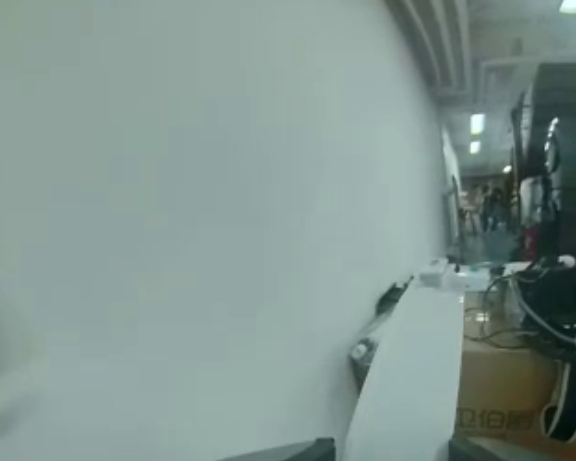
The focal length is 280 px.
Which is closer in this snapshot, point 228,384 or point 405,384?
point 405,384

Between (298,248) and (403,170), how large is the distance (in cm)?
117.3

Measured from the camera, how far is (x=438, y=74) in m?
2.72

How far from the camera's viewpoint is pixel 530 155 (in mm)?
3157

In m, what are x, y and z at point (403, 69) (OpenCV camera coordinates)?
(0.736, -1.210, 1.860)

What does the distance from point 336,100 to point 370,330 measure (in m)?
0.76

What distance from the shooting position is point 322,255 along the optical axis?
73.5 centimetres

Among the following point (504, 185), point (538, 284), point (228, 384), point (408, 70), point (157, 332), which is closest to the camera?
point (157, 332)

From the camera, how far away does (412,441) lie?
0.07 m

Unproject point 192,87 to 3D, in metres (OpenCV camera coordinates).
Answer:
(-0.162, -0.234, 0.473)

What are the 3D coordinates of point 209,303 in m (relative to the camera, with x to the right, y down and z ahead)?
(-0.126, 0.109, 0.445)

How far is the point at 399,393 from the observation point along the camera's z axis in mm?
82

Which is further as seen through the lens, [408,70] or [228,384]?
[408,70]

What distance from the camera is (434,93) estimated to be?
123.94 inches

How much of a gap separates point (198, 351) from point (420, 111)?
2.55 metres

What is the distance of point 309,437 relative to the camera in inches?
21.62

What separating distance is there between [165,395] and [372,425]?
36.9 cm

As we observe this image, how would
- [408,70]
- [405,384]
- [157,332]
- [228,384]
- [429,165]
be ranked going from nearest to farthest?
1. [405,384]
2. [157,332]
3. [228,384]
4. [408,70]
5. [429,165]

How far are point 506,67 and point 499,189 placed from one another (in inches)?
81.43

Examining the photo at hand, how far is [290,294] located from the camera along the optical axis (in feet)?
2.00

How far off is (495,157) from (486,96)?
1.11 m

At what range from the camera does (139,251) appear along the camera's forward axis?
37.5cm

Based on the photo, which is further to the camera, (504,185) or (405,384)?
(504,185)
